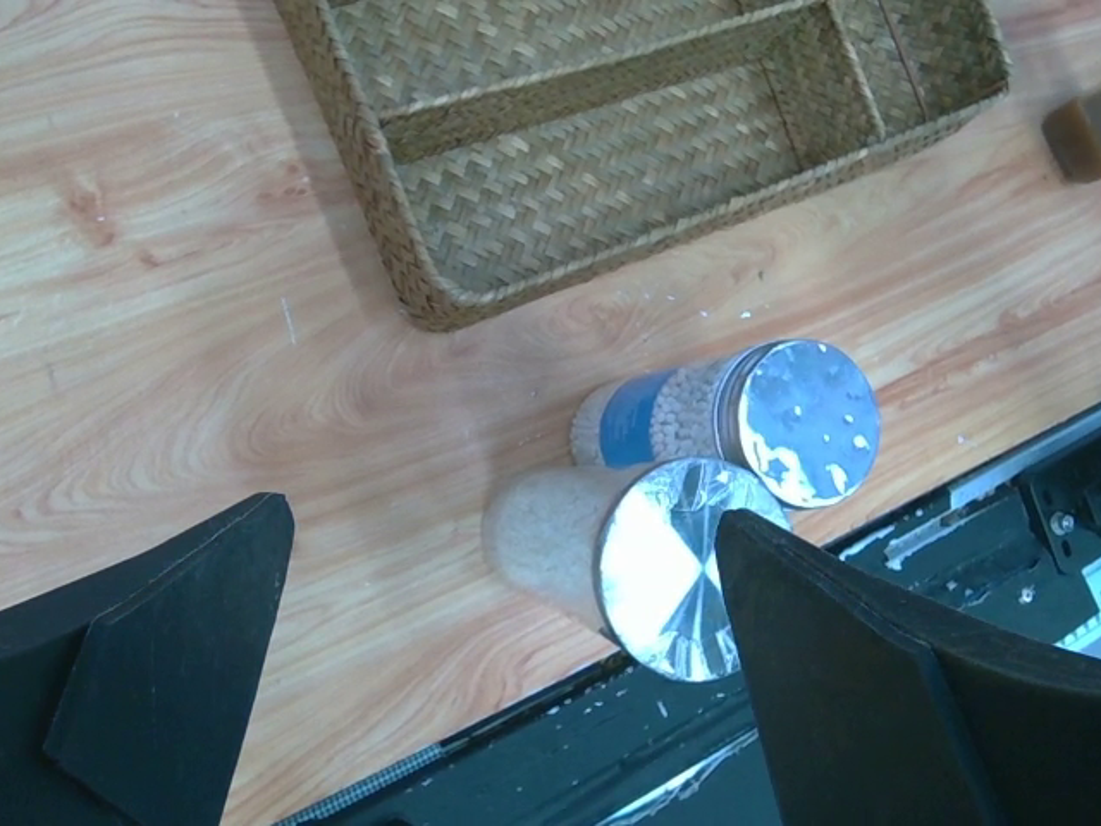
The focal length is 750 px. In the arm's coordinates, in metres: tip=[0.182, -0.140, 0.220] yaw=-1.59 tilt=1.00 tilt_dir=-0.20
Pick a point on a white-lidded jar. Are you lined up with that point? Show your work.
White-lidded jar: pixel (771, 408)
Going straight down, the gripper lands at: (385, 503)
Error right in the picture ≈ 0.107 m
Error up in the picture ≈ 0.033 m
Picture right, in the arm's axes = (cos(yaw), sin(yaw)) = (cos(-1.59), sin(-1.59)) = (-0.019, -1.000)
Picture up, in the arm's axes = (-sin(yaw), cos(yaw)) = (1.000, -0.019)
Move = error right × picture right + error up × picture up = 0.107 × (-0.019, -1.000) + 0.033 × (1.000, -0.019) = (0.031, -0.108) m
New position = tip + move = (0.182, -0.140) + (0.031, -0.108) = (0.213, -0.248) m
Length of the move = √(0.031² + (-0.108)²) = 0.112 m
Lined up (within 0.02 m)? 0.112 ≥ 0.02, so no
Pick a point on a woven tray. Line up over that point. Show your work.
Woven tray: pixel (563, 129)
Going straight down, the gripper lands at: (385, 503)
Error right in the picture ≈ 0.085 m
Error up in the picture ≈ 0.197 m
Picture right, in the arm's axes = (cos(yaw), sin(yaw)) = (cos(-1.59), sin(-1.59)) = (-0.019, -1.000)
Picture up, in the arm's axes = (-sin(yaw), cos(yaw)) = (1.000, -0.019)
Move = error right × picture right + error up × picture up = 0.085 × (-0.019, -1.000) + 0.197 × (1.000, -0.019) = (0.195, -0.089) m
New position = tip + move = (0.182, -0.140) + (0.195, -0.089) = (0.377, -0.229) m
Length of the move = √(0.195² + (-0.089)²) = 0.214 m
Lined up before the move (within 0.02 m)? 0.214 ≥ 0.02, so no
